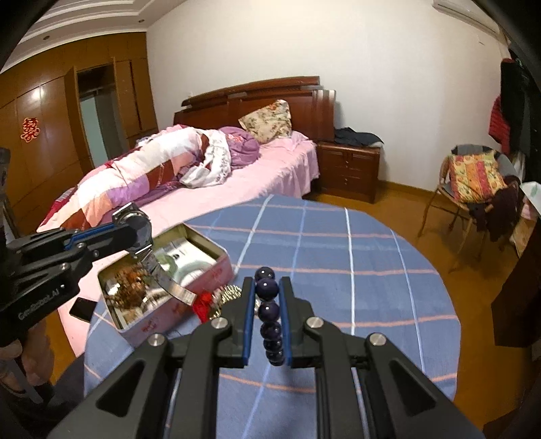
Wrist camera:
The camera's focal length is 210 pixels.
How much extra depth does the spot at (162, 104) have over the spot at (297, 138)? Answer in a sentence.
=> The extra depth of the spot at (162, 104) over the spot at (297, 138) is 0.88 m.
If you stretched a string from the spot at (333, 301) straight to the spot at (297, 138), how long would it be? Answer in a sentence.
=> The distance of the spot at (333, 301) from the spot at (297, 138) is about 1.60 m.
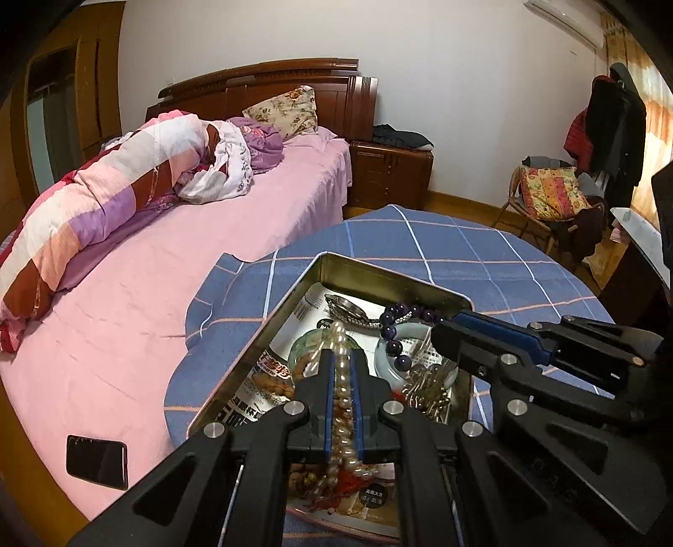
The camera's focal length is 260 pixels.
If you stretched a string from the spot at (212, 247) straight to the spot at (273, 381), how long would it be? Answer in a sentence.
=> The distance of the spot at (212, 247) from the spot at (273, 381) is about 0.50 m.
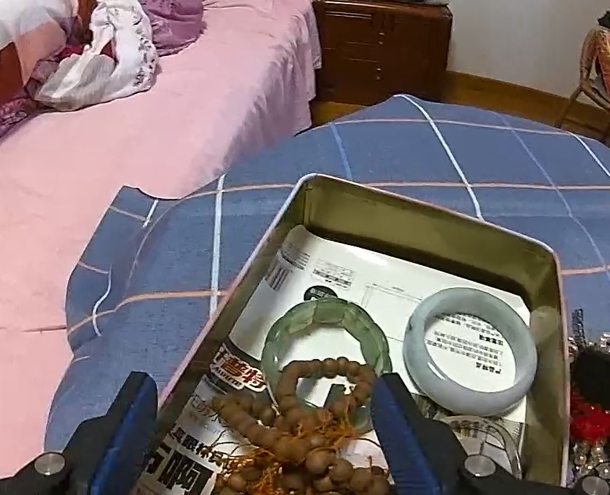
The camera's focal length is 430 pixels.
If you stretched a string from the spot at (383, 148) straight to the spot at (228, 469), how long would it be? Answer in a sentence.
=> The distance of the spot at (383, 148) from the spot at (228, 469) is about 0.26 m.
